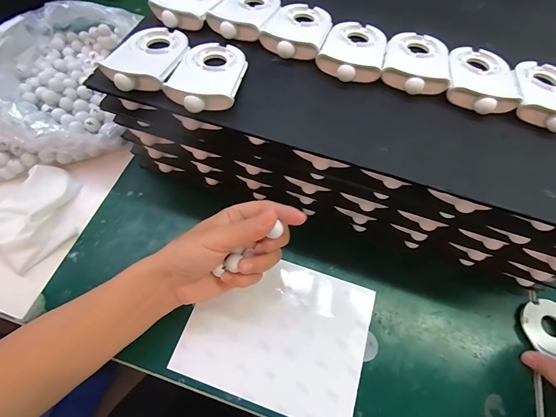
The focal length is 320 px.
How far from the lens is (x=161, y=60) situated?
282mm

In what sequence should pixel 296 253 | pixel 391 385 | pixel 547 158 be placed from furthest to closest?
pixel 296 253
pixel 391 385
pixel 547 158

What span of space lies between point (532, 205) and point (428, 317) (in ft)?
0.49

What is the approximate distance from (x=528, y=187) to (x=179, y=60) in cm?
30.8

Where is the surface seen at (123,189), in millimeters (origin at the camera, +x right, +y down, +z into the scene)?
(-186, -23, 380)

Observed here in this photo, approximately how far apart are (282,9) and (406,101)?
0.530ft

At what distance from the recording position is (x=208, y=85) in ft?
0.86

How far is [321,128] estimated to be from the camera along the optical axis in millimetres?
268

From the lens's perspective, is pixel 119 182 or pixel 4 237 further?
pixel 119 182

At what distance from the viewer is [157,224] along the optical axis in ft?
1.20

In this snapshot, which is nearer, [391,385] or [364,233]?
[391,385]

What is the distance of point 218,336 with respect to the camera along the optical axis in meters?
0.31

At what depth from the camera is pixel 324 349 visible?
1.003 feet

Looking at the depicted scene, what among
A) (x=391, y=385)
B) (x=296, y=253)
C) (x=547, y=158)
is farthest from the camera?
(x=296, y=253)

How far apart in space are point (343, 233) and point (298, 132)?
14.3 cm

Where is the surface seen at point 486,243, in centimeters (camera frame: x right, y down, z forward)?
(19.6, 3.3, 29.6)

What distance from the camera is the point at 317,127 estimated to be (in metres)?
0.27

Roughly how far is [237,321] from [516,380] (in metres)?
0.27

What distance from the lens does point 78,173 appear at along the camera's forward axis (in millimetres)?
383

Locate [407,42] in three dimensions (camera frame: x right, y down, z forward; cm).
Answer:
(12.6, -16.3, 30.9)

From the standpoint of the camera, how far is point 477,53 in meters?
0.31

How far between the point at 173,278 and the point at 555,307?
38.3 cm

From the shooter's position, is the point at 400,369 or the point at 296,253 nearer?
the point at 400,369
